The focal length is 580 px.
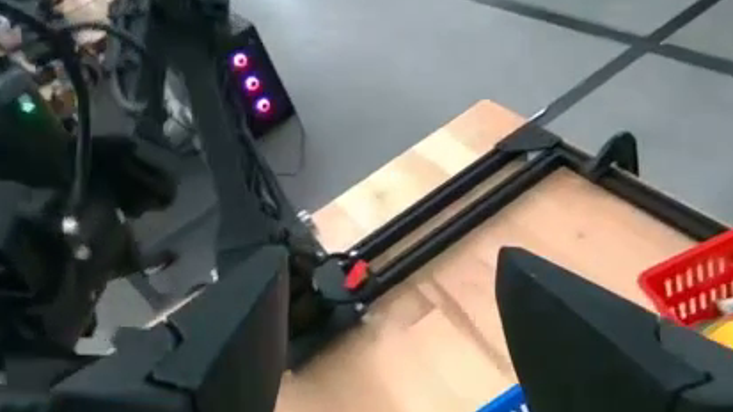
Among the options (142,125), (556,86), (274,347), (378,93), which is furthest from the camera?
(378,93)

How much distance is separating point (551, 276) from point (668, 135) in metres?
2.018

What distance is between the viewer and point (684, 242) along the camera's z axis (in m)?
0.598

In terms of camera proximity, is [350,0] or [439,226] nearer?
[439,226]

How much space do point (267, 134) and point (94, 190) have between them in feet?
7.819

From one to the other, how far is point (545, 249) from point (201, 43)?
1.381ft

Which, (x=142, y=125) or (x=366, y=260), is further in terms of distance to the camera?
(x=366, y=260)

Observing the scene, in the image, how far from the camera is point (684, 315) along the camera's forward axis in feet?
1.217

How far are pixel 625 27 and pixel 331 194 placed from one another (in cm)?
137.2

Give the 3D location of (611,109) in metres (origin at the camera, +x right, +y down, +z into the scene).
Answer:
(0.857, -0.342, 2.037)

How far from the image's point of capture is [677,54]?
211.8cm

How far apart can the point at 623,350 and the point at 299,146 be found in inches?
97.62

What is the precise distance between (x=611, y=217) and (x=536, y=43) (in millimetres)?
2004

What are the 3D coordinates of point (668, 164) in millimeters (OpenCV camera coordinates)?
(919, -130, 1785)

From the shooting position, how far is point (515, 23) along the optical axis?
2.625 meters

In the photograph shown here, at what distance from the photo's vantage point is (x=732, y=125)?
1.805 metres

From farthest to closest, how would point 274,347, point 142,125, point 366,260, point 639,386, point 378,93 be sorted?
point 378,93 → point 366,260 → point 142,125 → point 274,347 → point 639,386

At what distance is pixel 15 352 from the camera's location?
0.825 feet

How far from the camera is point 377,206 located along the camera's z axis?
785mm

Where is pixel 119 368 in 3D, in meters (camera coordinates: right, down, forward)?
(-0.027, 0.018, 0.063)

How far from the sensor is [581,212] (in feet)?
2.182

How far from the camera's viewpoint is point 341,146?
94.90 inches
